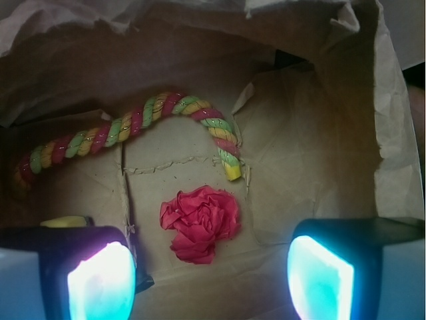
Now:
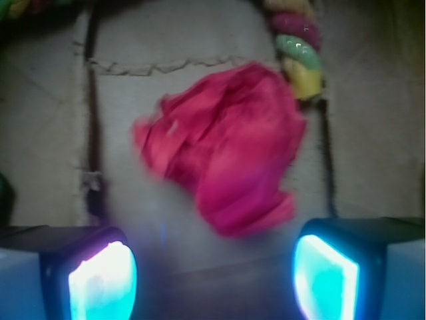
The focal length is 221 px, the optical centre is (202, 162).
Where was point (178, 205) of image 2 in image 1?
[174, 236]
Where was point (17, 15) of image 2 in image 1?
[84, 153]
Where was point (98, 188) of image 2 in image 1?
[134, 232]
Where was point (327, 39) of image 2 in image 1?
[246, 140]
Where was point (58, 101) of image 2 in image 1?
[111, 190]
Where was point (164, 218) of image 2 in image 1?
[169, 243]
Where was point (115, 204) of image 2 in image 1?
[144, 238]
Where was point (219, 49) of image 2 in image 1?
[188, 154]
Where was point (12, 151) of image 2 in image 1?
[91, 216]
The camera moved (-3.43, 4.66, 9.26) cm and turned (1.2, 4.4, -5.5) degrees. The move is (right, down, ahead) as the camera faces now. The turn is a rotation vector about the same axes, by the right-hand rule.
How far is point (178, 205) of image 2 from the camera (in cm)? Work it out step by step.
In image 1: (174, 236)
Lens distortion: small
Corrected for the turn = (174, 236) rotated by (-1.2, -4.4, 5.5) degrees = (149, 238)
Disparity in y = 238 − 205 = 33 px
Pixels from centre = 238 − 162 = 76 px
Depth = (focal length × move down − pixels from centre × move ahead) / disparity = (221 × 4.66 − 76 × 9.26) / 33 = (1029.86 − 703.76) / 33 = 326.1 / 33 = 9.9 cm
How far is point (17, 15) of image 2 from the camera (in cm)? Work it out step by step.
In image 1: (84, 153)
Lens distortion: too large to triangulate
Depth by eye ≈ 7.6 cm
